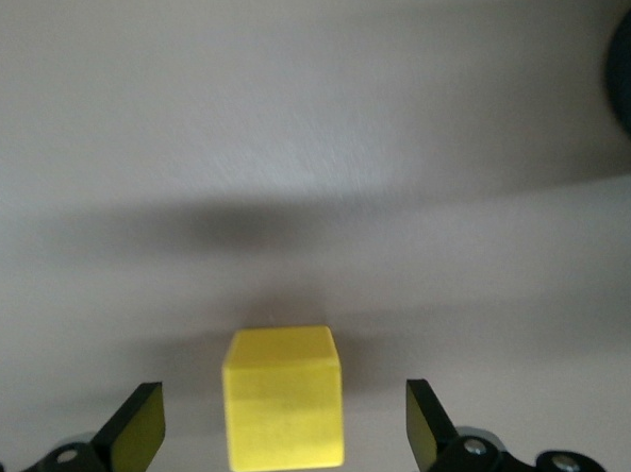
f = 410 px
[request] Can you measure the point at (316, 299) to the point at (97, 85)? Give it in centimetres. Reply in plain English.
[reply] roughly 15.4 cm
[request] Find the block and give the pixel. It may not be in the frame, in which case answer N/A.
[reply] (283, 397)
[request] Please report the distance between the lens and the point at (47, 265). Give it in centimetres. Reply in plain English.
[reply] The point at (47, 265) sits about 20.7 cm away.
